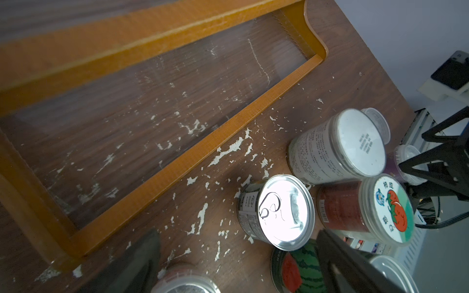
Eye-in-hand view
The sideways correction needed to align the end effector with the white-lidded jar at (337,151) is 12cm right.
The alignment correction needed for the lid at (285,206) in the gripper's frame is 6cm right and 5cm down.
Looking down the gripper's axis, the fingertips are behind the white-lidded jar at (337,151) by 11cm.
